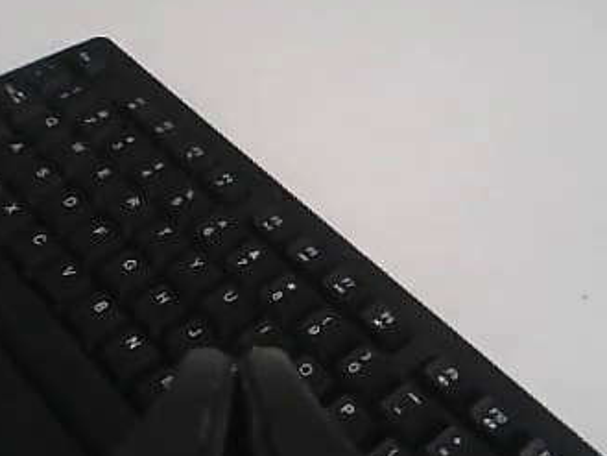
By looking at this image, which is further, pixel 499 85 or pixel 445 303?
pixel 499 85

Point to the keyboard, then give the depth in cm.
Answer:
(59,211), 32.7 cm

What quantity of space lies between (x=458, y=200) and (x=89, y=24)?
198 millimetres

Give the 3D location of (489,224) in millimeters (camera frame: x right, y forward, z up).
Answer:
(79, 399, 2)

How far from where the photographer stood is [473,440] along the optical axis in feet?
0.97

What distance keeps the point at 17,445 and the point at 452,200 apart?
21.6 centimetres

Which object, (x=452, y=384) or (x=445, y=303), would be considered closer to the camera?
(x=452, y=384)

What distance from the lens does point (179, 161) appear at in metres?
0.35

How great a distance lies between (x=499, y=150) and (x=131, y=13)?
0.632 feet

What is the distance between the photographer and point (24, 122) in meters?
0.36

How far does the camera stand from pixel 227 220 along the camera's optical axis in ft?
1.10

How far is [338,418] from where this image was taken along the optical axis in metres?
0.29

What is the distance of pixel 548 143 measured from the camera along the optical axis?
44.4 centimetres

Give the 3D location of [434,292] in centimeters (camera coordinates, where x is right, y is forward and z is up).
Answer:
(5.1, 36.5, -2.5)

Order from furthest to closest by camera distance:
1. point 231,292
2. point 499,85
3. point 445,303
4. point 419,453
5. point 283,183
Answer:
point 499,85 → point 283,183 → point 445,303 → point 231,292 → point 419,453

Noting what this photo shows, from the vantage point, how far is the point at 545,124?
45.3 centimetres

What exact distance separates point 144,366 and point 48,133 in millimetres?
116

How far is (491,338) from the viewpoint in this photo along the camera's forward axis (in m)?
0.35
